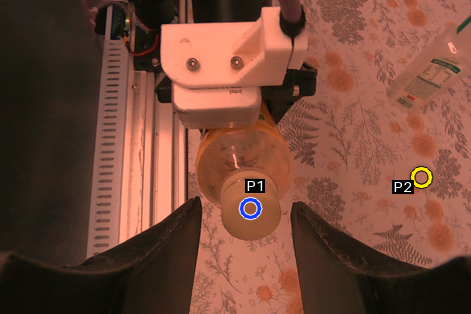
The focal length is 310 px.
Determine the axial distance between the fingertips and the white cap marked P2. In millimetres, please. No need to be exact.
approx. 216 millimeters
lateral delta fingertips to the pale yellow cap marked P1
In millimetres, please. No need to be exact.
2 millimeters to the right
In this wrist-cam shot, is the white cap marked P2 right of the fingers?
yes
